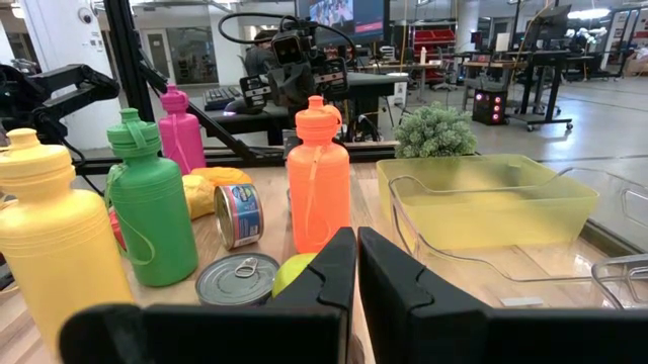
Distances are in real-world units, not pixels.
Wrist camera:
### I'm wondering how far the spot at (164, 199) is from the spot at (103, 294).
10.3 cm

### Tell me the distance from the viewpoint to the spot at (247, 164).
76.0 cm

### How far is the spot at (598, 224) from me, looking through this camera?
42.7 cm

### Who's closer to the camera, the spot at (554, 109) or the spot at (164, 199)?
The spot at (164, 199)

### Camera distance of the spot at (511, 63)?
428.0 cm

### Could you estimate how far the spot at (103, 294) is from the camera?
28.8 cm

